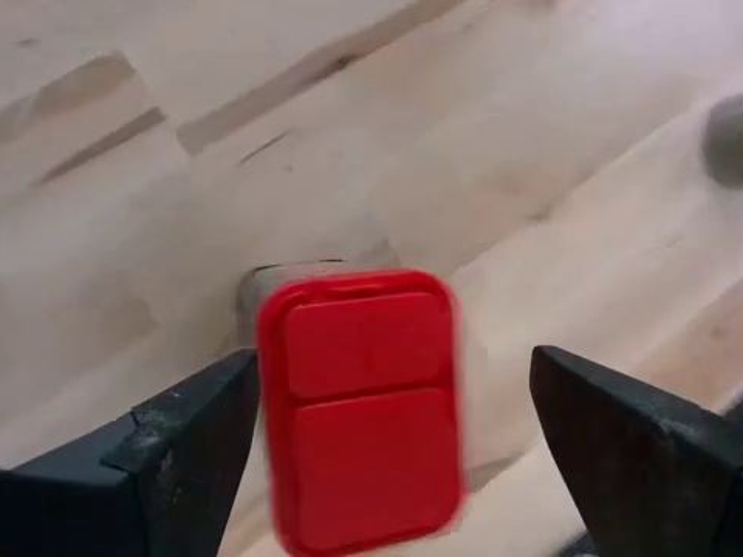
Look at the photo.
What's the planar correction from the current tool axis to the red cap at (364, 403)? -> 0.5 centimetres left / 0.9 centimetres down
